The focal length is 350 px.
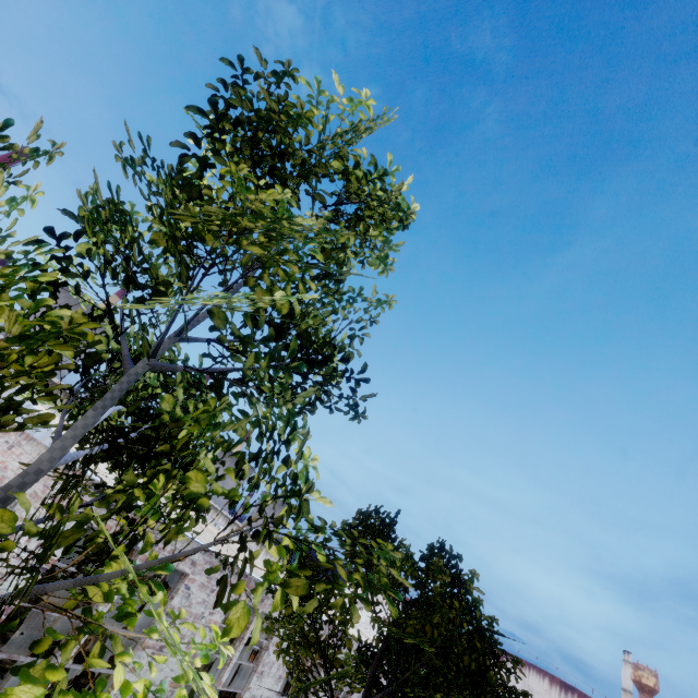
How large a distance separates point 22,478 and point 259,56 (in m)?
5.14

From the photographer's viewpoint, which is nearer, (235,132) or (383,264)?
(235,132)

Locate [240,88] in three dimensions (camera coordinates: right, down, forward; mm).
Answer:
(-1365, -3272, 4391)

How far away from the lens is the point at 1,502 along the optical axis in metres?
3.06

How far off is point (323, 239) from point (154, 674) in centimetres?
590

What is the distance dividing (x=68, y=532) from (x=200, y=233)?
2953mm

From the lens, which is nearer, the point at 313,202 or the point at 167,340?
the point at 167,340

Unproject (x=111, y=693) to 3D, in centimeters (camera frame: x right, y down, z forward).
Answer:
(-567, 823, 834)

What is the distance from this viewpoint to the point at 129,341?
195 inches

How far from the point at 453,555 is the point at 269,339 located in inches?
431

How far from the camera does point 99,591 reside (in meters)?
3.10

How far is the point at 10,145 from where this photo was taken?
245 centimetres

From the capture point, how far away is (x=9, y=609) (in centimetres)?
646

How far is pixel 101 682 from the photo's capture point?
228 centimetres

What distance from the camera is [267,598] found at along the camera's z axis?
42.4 ft

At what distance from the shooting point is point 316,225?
277cm

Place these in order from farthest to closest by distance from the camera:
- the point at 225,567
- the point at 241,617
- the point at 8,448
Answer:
the point at 8,448
the point at 241,617
the point at 225,567

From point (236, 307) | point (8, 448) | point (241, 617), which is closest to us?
point (241, 617)

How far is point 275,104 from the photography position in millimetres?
3879

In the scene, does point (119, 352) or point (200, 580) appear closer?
point (119, 352)

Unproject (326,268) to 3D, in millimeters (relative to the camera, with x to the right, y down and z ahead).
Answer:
(-226, -809, 3521)

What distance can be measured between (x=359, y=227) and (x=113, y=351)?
398 cm

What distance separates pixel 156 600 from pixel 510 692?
9808 mm
